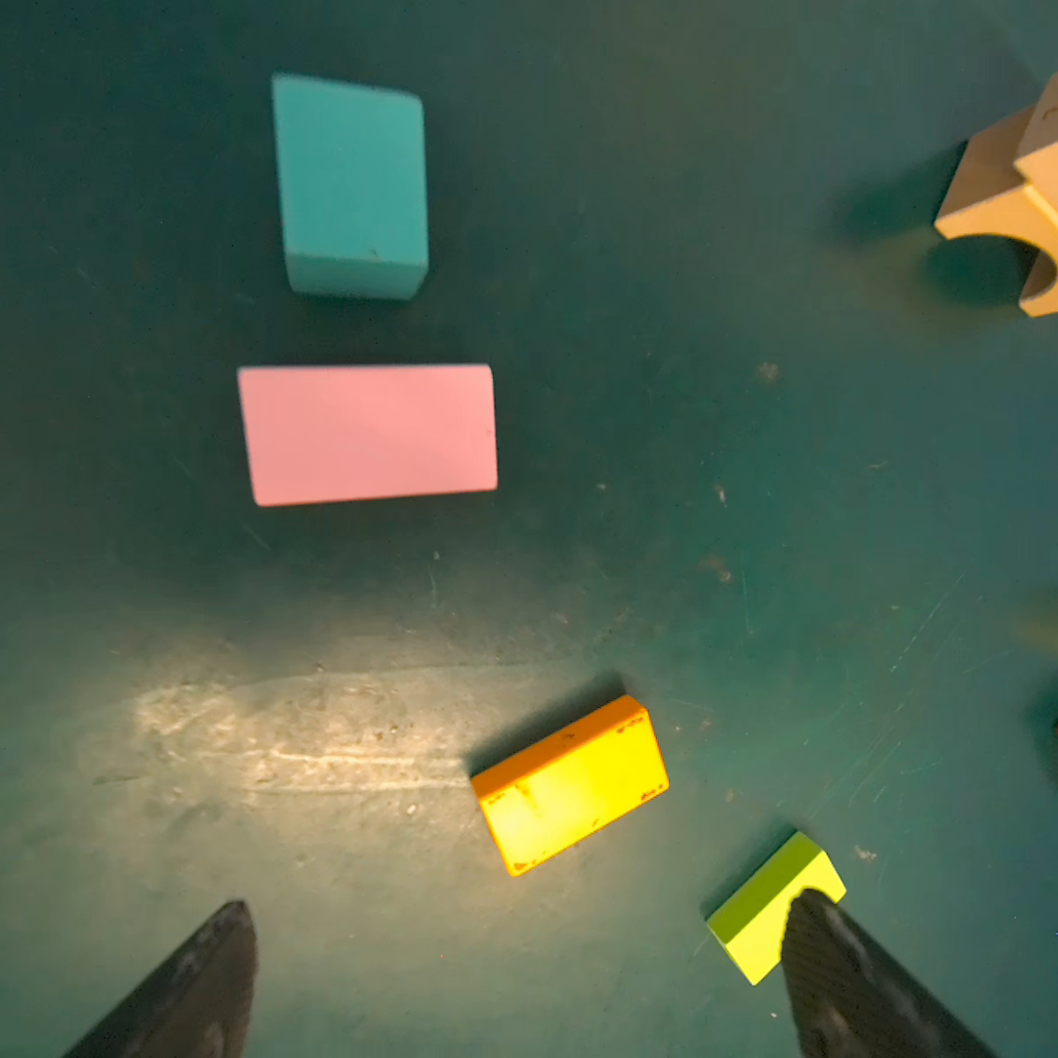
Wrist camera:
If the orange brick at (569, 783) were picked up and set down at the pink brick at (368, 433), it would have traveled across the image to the left.
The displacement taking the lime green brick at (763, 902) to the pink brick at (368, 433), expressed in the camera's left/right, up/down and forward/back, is 128 mm left, 143 mm up and 76 mm back.
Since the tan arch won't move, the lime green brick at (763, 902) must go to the right in the image to meet it.
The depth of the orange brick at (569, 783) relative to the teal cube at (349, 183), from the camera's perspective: farther.
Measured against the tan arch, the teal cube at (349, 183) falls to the left in the image.
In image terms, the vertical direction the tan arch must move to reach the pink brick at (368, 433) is down.
